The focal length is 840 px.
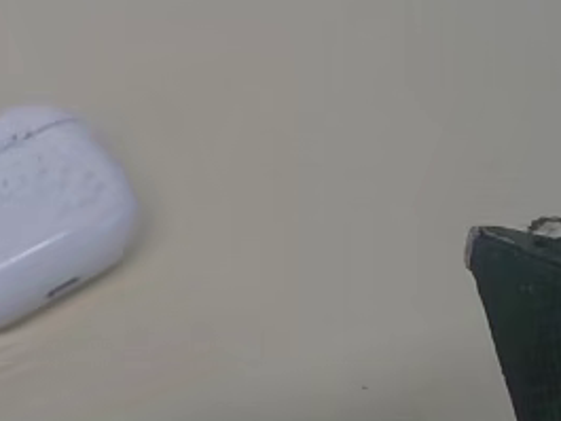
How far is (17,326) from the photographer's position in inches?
6.38

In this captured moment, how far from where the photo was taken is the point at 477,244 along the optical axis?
0.348 feet

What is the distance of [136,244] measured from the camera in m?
0.182

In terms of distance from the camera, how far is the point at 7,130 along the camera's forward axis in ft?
0.573

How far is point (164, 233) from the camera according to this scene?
18.5cm

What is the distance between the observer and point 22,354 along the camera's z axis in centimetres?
15.8

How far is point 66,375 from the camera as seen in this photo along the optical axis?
6.18 inches

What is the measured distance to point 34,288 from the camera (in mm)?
163

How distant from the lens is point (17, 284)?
0.162 meters
